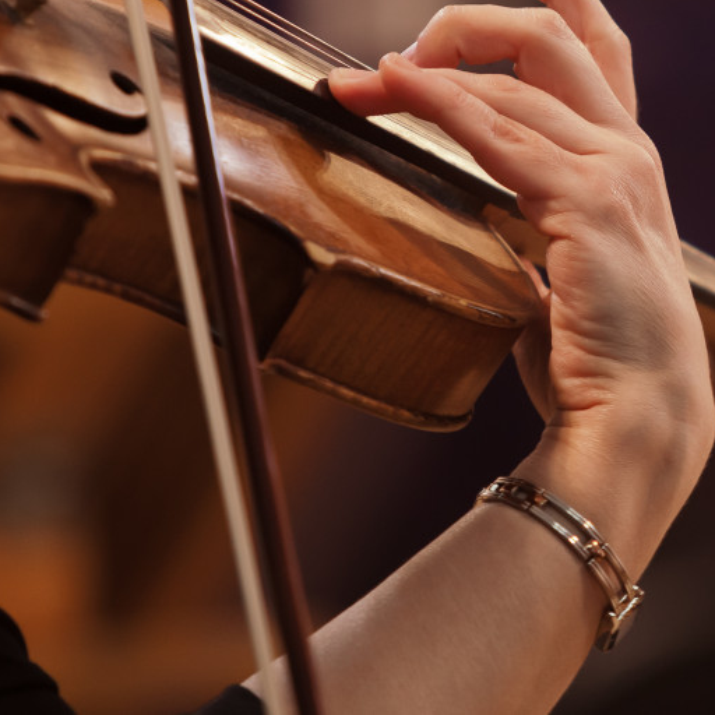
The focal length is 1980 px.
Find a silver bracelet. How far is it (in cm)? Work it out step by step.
Location: (581, 546)
Opposite edges: (511, 476), (633, 616)
Size in pixels = √((633 - 511)² + (616 - 476)²) = 186 px
True size ≈ 4.9 cm
Distance from the camera = focal length × true size / size in pixels = 1980 × 4.9 / 186 = 52.2 cm
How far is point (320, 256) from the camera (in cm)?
49.6
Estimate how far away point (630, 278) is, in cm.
54.7
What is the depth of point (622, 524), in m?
0.533
